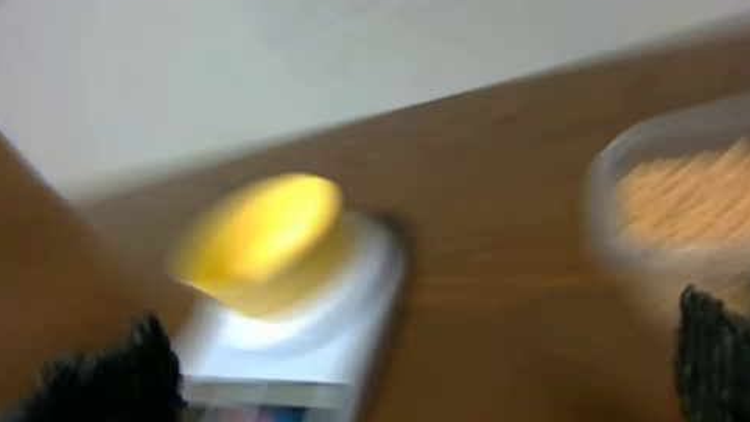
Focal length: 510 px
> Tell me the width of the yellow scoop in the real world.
~0.105 m
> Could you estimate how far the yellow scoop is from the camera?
~0.319 m
